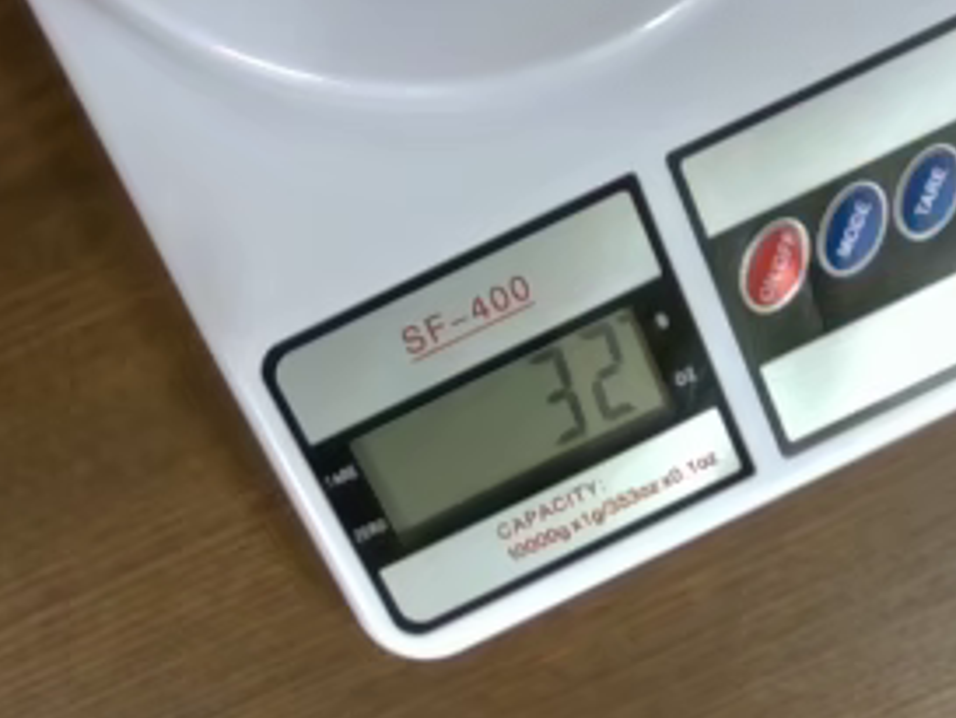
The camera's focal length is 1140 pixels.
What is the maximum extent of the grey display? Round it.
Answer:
about 5 cm
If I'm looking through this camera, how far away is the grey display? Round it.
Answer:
about 19 cm
